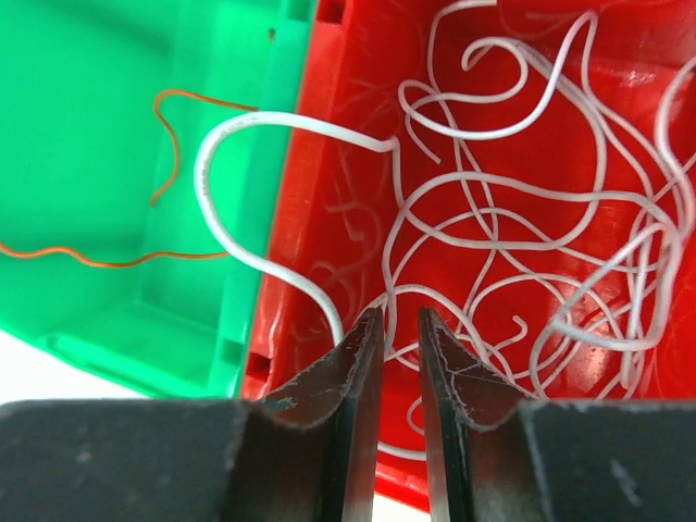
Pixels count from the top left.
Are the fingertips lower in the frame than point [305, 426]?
No.

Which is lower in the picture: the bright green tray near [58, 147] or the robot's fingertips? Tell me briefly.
In the picture, the robot's fingertips appear lower than the bright green tray near [58, 147].

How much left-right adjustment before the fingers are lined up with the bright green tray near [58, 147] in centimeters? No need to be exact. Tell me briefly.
Close to 13 centimetres to the left.

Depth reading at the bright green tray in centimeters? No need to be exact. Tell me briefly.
Close to 18 centimetres.

